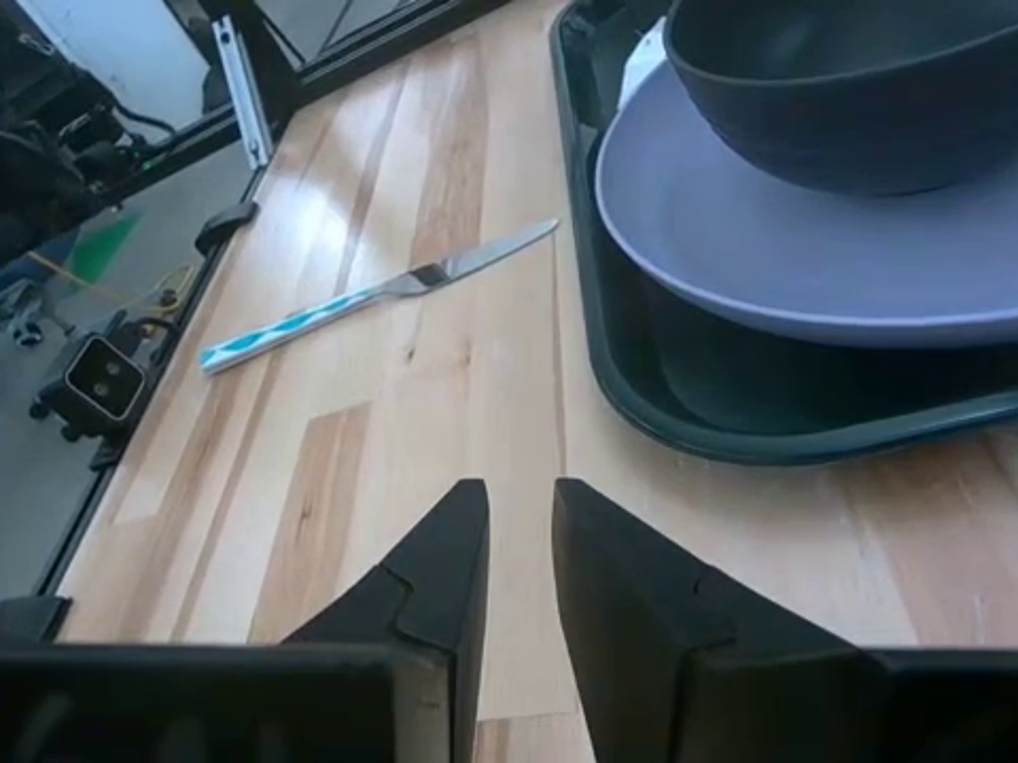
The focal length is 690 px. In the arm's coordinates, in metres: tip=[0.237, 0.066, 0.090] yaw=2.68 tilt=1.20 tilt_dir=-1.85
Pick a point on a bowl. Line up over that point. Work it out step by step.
Bowl: pixel (876, 96)
Going straight down, the gripper lands at: (674, 735)
Offset right in the picture ≈ 0.101 m
Offset up in the picture ≈ 0.123 m
Picture right, in the arm's axes = (cos(yaw), sin(yaw)) = (cos(2.68), sin(2.68)) = (-0.895, 0.445)
Picture up, in the arm's axes = (-sin(yaw), cos(yaw)) = (-0.445, -0.895)
Move = offset right · picture right + offset up · picture up = 0.101 · (-0.895, 0.445) + 0.123 · (-0.445, -0.895) = (-0.145, -0.065) m
Target = tip + move = (0.237, 0.066) + (-0.145, -0.065) = (0.092, 0.001) m
Distance to move = √((-0.145)² + (-0.065)²) = 0.159 m
Lined up already (within 0.02 m)? 0.159 ≥ 0.02, so no
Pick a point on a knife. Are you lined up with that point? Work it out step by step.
Knife: pixel (423, 278)
Going straight down, the gripper lands at: (674, 735)
Offset right in the picture ≈ -0.084 m
Offset up in the picture ≈ 0.254 m
Picture right, in the arm's axes = (cos(yaw), sin(yaw)) = (cos(2.68), sin(2.68)) = (-0.895, 0.445)
Picture up, in the arm's axes = (-sin(yaw), cos(yaw)) = (-0.445, -0.895)
Move = offset right · picture right + offset up · picture up = -0.084 · (-0.895, 0.445) + 0.254 · (-0.445, -0.895) = (-0.038, -0.265) m
Target = tip + move = (0.237, 0.066) + (-0.038, -0.265) = (0.199, -0.199) m
Distance to move = √((-0.038)² + (-0.265)²) = 0.268 m
Lined up (within 0.02 m)? 0.268 ≥ 0.02, so no
